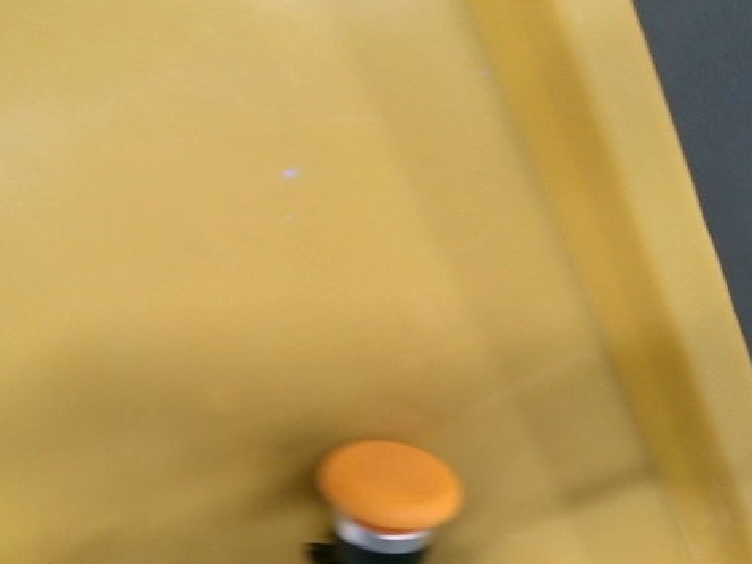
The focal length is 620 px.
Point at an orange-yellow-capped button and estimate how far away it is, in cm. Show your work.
Position in the image: (386, 483)
Opposite edges: (317, 486), (459, 486)
Span in the image = 459 - 317 = 142 px
True span ≈ 3.9 cm
Depth = focal length × true span / span in the image = 620 × 3.9 / 142 = 17.0 cm
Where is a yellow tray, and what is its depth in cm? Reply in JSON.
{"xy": [236, 231], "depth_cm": 17.0}
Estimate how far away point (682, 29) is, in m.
0.16
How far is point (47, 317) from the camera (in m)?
0.18
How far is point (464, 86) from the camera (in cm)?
15.7
